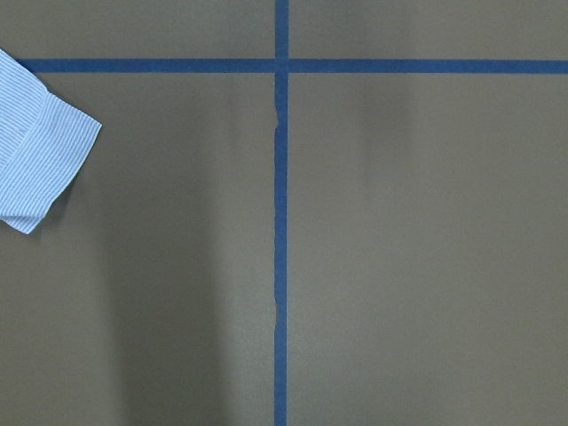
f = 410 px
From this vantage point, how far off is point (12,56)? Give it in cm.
30.4
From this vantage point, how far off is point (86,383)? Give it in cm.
33.3
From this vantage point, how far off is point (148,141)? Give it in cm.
31.3
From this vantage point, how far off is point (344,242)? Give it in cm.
32.4
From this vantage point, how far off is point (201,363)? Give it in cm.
33.3
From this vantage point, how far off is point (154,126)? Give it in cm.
31.1
